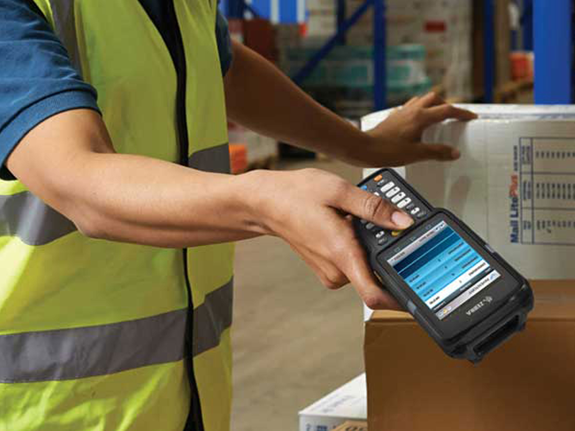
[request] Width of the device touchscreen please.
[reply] Around 0.2 feet, I'd say.
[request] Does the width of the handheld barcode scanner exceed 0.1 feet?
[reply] Yep
